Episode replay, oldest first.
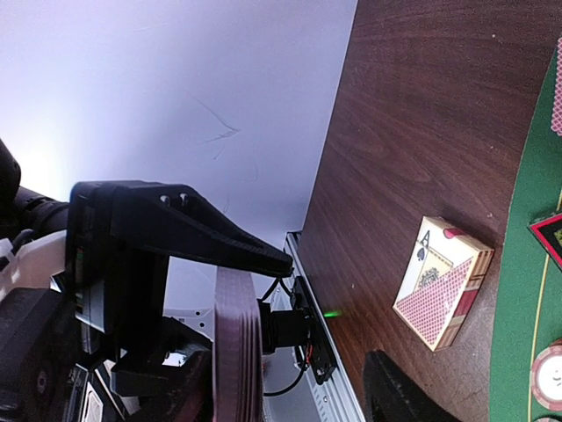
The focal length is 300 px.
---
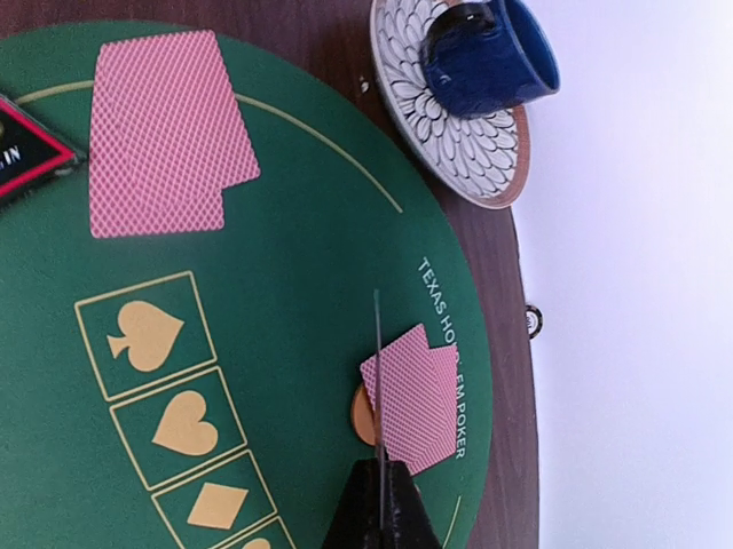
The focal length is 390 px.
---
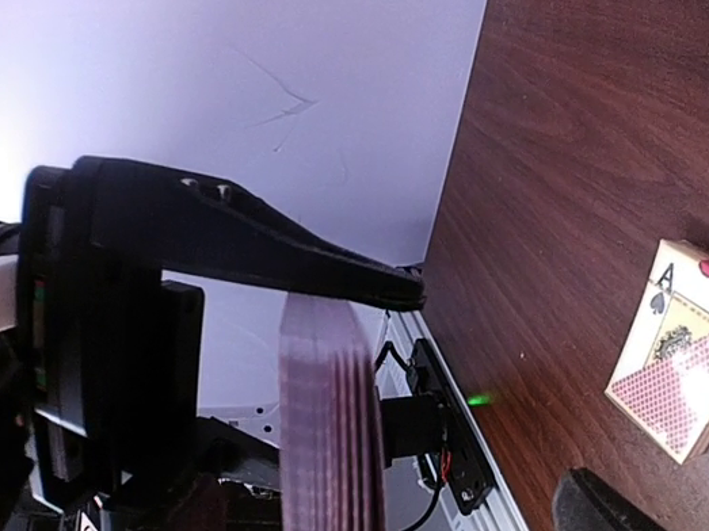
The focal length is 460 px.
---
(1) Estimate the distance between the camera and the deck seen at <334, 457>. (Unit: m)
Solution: 0.065 metres
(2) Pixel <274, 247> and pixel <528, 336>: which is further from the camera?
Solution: Pixel <528, 336>
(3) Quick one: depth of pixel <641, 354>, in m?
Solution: 0.196 metres
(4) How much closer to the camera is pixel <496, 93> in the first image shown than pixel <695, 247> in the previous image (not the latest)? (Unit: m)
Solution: 0.100 metres
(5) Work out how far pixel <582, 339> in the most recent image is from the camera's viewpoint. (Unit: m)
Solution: 0.268 metres
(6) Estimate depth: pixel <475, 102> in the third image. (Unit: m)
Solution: 0.401 metres
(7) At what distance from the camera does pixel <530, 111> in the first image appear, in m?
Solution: 0.144 metres
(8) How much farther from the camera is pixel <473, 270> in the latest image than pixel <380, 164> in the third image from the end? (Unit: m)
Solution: 0.088 metres
